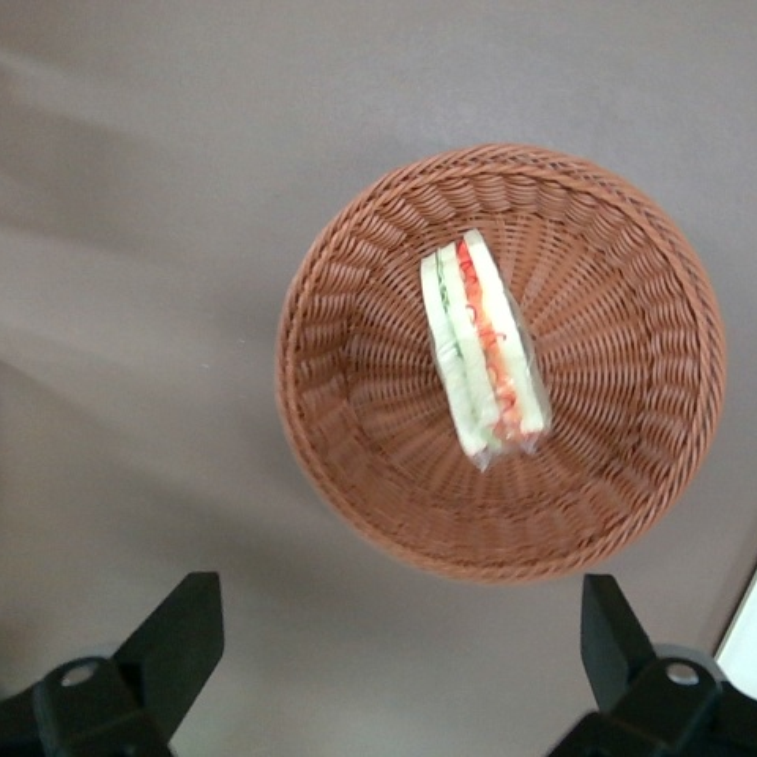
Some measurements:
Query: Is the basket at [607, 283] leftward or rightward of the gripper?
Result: right
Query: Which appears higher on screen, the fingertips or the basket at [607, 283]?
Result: the basket at [607, 283]
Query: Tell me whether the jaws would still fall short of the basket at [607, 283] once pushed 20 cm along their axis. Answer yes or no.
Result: yes
